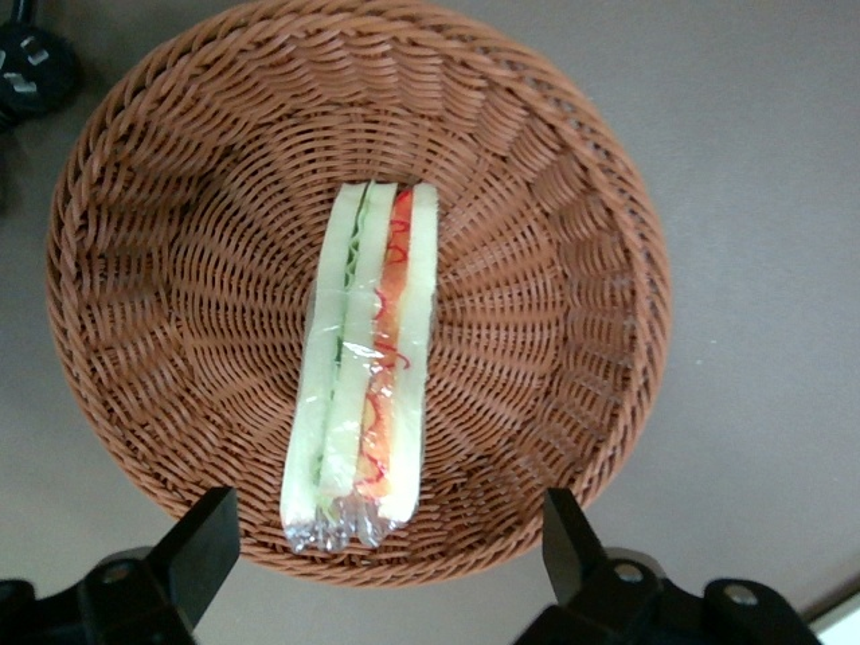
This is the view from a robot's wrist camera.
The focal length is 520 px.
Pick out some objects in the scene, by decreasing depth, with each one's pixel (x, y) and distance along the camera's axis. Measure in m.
1. brown wicker basket: [190, 210], 0.270 m
2. wrapped sandwich: [354, 458], 0.192 m

